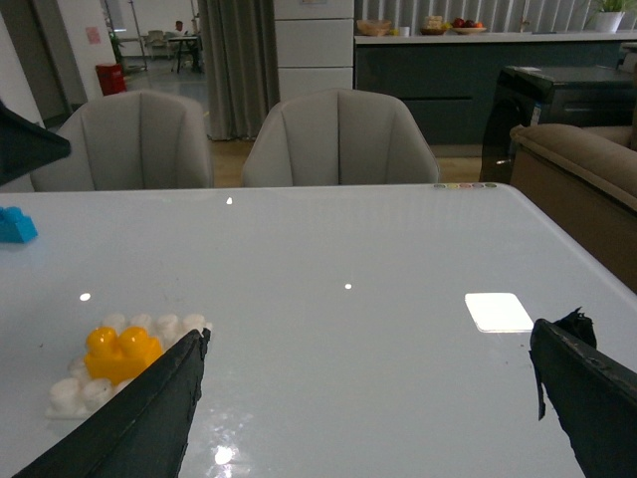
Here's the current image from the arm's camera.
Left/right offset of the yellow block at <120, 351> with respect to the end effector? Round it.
left: 0.20 m
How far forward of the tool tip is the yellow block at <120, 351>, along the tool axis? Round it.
~0.20 m
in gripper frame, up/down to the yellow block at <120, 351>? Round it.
down: 0.21 m
